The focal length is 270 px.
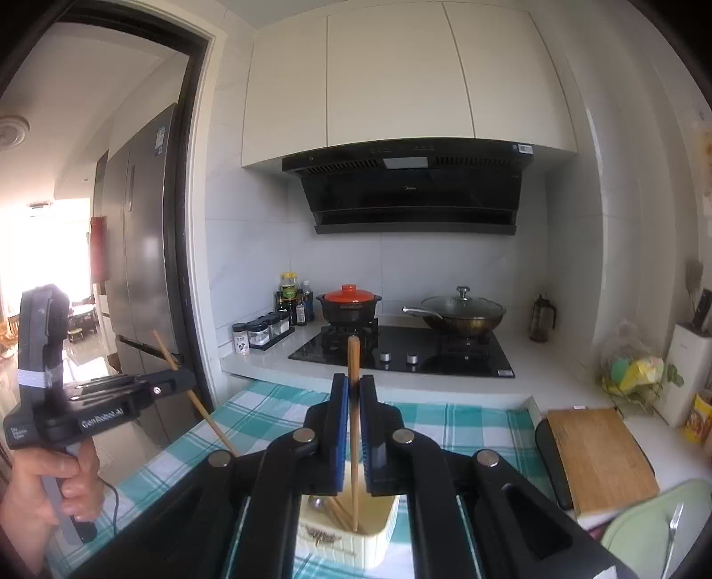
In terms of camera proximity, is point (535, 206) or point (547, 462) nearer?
point (547, 462)

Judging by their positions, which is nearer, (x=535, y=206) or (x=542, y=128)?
(x=542, y=128)

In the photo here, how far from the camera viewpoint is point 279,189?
1.218m

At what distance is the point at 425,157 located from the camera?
0.801 m

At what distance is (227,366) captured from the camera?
0.917m

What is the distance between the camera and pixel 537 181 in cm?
92.6

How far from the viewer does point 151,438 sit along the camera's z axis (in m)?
1.316

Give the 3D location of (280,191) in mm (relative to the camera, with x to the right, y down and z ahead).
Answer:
(-351, -576, 1236)

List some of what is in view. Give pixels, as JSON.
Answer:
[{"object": "spoon", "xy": [317, 503]}]

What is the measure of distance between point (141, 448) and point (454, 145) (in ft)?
7.707

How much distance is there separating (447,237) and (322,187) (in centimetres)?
57.8

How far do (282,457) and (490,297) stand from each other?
1.238 meters

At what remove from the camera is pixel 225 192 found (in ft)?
2.892

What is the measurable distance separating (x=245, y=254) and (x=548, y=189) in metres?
1.336

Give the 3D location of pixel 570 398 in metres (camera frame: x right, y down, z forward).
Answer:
(0.594, 0.245, 0.535)

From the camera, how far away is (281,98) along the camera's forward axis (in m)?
0.818

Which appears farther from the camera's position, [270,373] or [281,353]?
[281,353]

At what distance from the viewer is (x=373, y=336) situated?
107.1 cm
